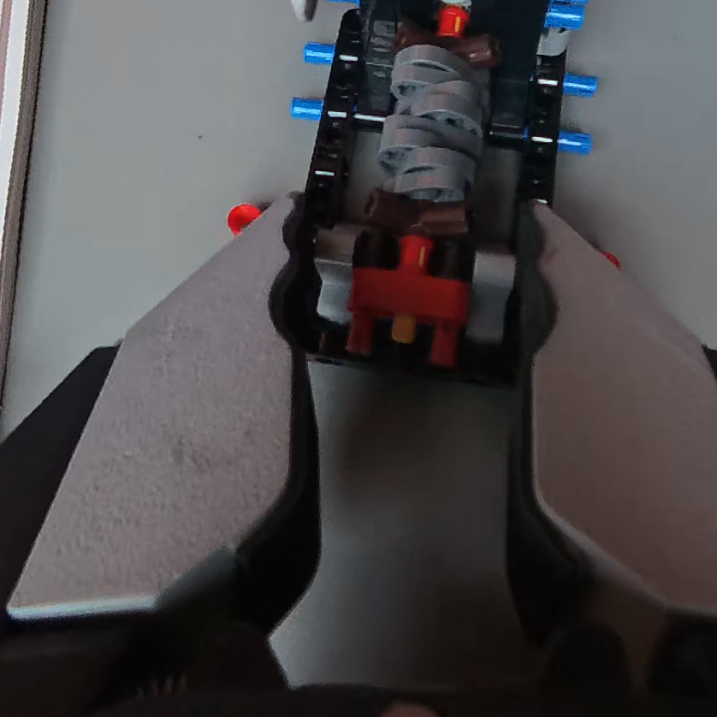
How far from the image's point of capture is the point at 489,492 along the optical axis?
0.493ft

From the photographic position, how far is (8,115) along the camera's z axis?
16.6 centimetres

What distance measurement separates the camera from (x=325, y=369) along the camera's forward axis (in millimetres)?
156

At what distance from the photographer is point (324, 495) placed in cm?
15.2

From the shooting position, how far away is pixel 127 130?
169 millimetres

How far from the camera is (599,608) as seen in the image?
0.227 feet

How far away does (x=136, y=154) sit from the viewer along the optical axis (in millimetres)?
168
